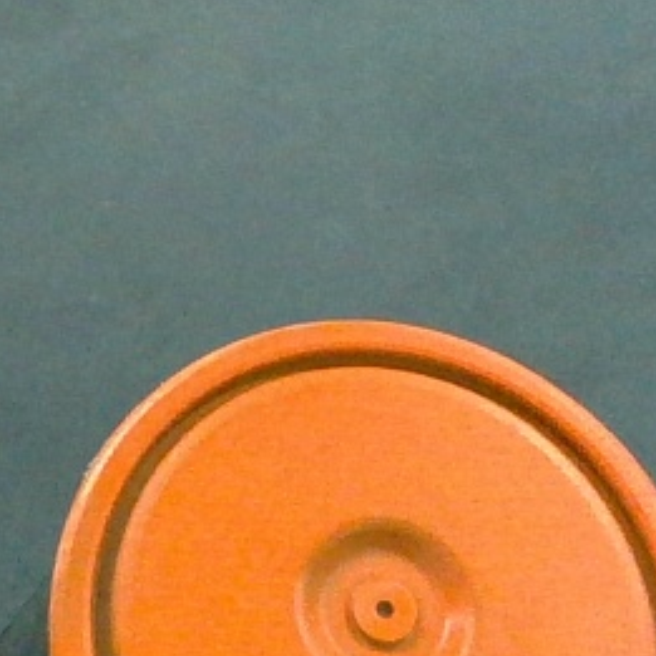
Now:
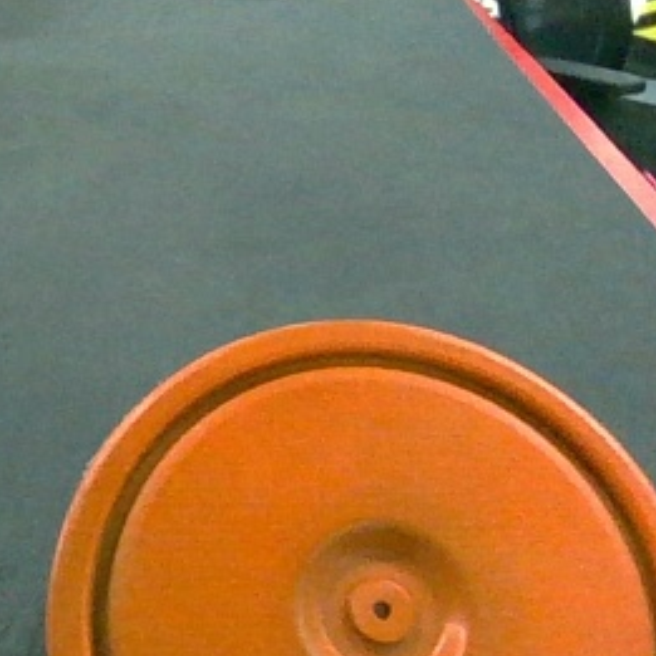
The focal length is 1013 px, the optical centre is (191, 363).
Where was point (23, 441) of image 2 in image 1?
hidden
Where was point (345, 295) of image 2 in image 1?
[583, 252]
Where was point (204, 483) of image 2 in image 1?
moved
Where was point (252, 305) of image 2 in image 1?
[466, 270]
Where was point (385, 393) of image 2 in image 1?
moved
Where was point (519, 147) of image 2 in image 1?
out of view
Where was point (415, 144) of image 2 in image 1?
[624, 21]
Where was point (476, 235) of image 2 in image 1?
out of view
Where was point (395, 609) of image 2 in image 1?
moved
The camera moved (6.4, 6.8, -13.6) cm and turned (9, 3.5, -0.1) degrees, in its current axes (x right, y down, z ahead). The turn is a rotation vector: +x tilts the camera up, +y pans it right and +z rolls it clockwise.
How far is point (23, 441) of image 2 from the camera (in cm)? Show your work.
Match in image 1: hidden, so can't triangulate
Depth ≈ 49.1 cm
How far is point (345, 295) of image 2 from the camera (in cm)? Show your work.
Match in image 1: (583, 252)
Lens distortion: small
With the camera's turn undone = (583, 252) rotated by (-9, -3.5, 0.1) degrees = (512, 413)
Disparity in x = 512 - 345 = 167 px
Pixels from centre = 512 - 191 = 321 px
Depth = (focal length × move right - pixels from centre × move ahead) / disparity = (1013 × 6.4 - 321 × (-13.6)) / 167 = (6483.2 - (-4365.6)) / 167 = 10848.8 / 167 = 65.0 cm
